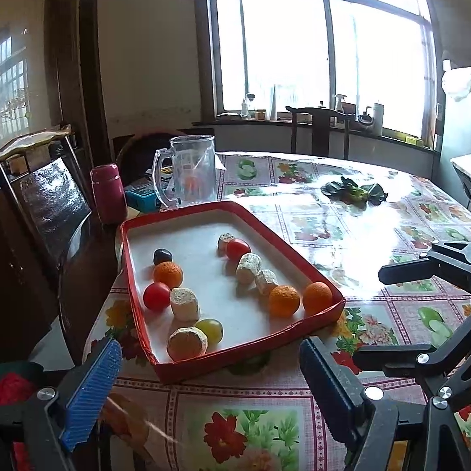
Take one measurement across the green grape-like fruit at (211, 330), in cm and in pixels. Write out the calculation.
Actual size ≈ 2.7 cm
Endpoints: (204, 318), (219, 342)
Size in the image = √((219 - 204)² + (342 - 318)²) = 28 px
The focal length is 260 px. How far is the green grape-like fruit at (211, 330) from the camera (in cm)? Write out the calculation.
Depth = focal length × actual size / size in the image = 260 × 2.7 / 28 = 25.1 cm
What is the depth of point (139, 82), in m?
1.46
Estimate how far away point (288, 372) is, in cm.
21.6
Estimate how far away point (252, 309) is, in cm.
28.1
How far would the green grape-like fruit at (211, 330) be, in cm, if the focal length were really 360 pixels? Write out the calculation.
Depth = focal length × actual size / size in the image = 360 × 2.7 / 28 = 34.7 cm
